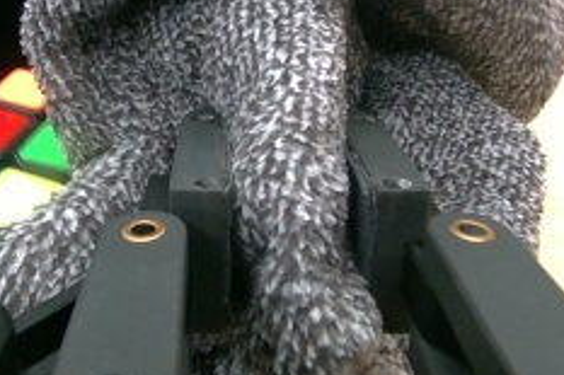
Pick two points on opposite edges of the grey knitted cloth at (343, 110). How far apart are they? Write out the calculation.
Real size ≈ 9.7 cm
Edges: (23, 22), (544, 165)
Apparent size = √((544 - 23)² + (165 - 22)²) = 540 px
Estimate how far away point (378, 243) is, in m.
0.075
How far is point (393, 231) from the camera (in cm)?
7.5
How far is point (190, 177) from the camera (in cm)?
7.5
